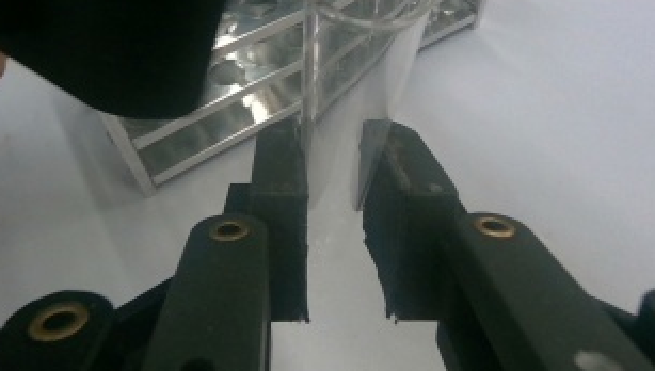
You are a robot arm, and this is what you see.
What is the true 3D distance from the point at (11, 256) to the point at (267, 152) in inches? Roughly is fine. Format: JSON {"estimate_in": 8}
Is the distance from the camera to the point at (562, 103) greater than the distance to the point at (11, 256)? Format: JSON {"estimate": true}
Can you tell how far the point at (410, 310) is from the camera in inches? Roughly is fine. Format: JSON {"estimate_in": 3}
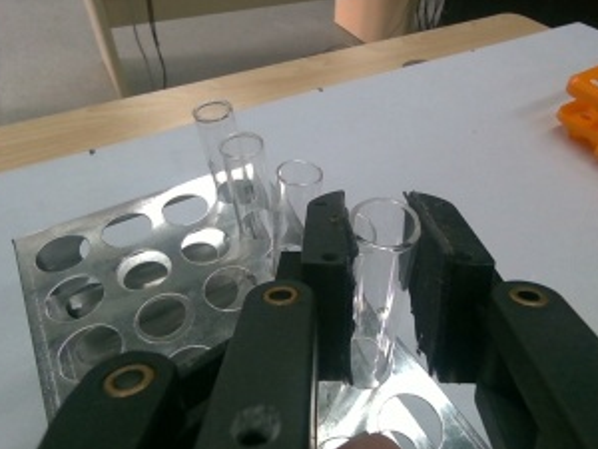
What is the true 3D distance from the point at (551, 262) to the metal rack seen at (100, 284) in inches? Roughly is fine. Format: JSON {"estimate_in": 10}
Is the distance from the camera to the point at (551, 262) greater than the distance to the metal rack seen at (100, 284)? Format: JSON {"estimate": true}
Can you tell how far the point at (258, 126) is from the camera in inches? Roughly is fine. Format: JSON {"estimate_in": 14}
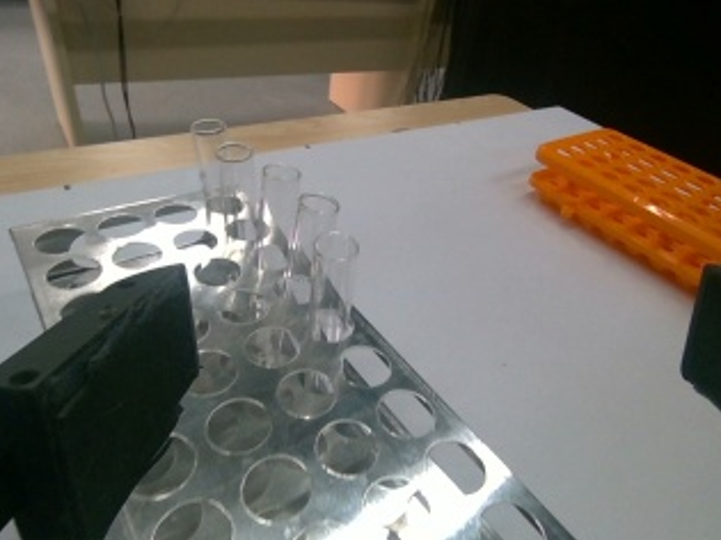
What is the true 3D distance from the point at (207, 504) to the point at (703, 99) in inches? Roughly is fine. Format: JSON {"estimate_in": 50}
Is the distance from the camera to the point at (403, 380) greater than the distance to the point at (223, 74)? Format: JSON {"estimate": false}
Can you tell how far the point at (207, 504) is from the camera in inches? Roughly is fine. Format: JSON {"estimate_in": 5}
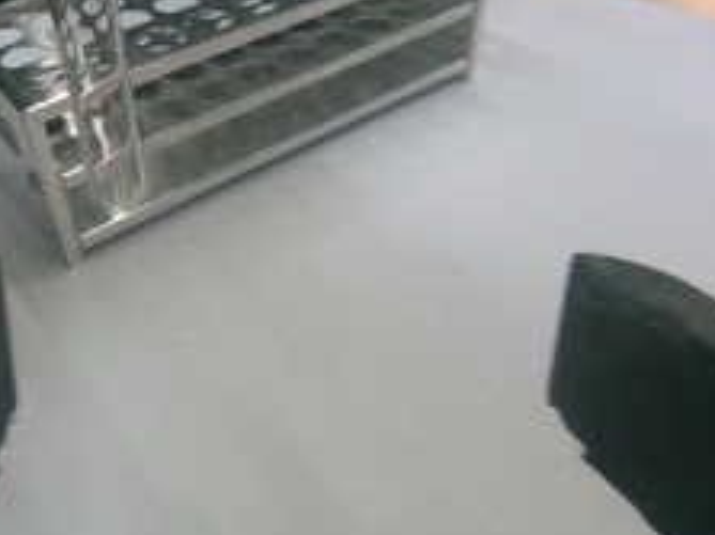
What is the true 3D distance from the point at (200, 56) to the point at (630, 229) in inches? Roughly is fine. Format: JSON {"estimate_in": 7}
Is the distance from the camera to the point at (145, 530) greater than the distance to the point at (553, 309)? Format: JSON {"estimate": false}
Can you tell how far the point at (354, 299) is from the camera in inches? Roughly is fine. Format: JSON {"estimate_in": 11}
